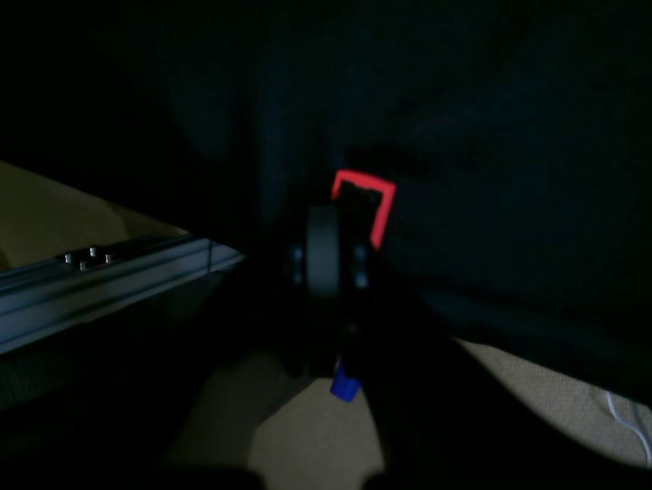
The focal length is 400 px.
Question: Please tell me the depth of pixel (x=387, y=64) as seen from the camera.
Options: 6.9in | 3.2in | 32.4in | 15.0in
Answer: 6.9in

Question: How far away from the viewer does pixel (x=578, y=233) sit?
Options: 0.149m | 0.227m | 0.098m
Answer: 0.149m

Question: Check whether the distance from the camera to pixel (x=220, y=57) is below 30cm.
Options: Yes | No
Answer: Yes

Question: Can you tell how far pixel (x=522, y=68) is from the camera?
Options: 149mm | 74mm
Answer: 149mm

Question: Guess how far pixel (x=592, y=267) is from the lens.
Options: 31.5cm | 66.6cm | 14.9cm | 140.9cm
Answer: 14.9cm

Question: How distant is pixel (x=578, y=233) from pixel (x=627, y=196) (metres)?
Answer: 0.019m

